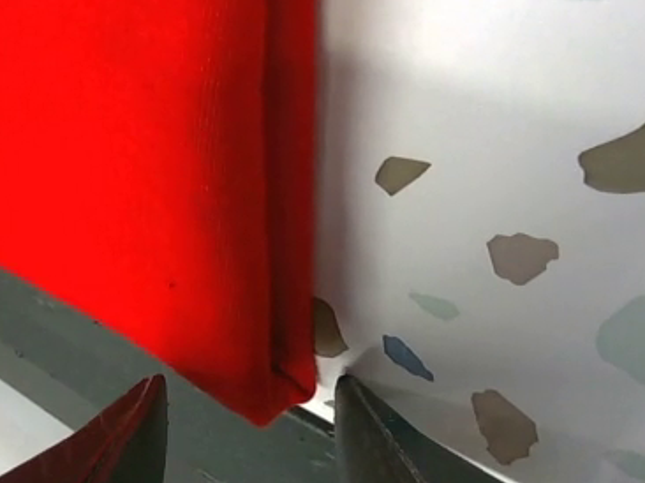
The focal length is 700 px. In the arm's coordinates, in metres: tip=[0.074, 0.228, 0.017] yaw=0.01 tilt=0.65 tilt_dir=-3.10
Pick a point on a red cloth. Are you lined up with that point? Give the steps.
Red cloth: pixel (57, 62)
Going straight down, the gripper lands at: (250, 385)
Gap right in the picture ≈ -0.032 m
Gap up in the picture ≈ 0.067 m
Picture right, in the arm's axes = (cos(yaw), sin(yaw)) = (cos(0.01), sin(0.01)) = (1.000, 0.010)
Picture up, in the arm's axes = (-sin(yaw), cos(yaw)) = (-0.010, 1.000)
Move = gap right × picture right + gap up × picture up = -0.032 × (1.000, 0.010) + 0.067 × (-0.010, 1.000) = (-0.033, 0.067) m
Goal = tip + move = (0.074, 0.228) + (-0.033, 0.067) = (0.041, 0.295) m
Length of the move = √((-0.033)² + 0.067²) = 0.075 m
Lined up (within 0.02 m)? 0.075 ≥ 0.02, so no
